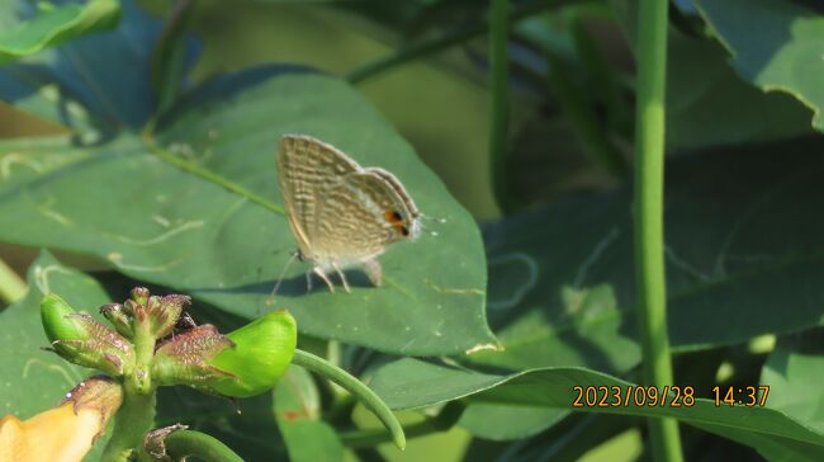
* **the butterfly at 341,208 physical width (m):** 0.019
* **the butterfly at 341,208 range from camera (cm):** 22.9
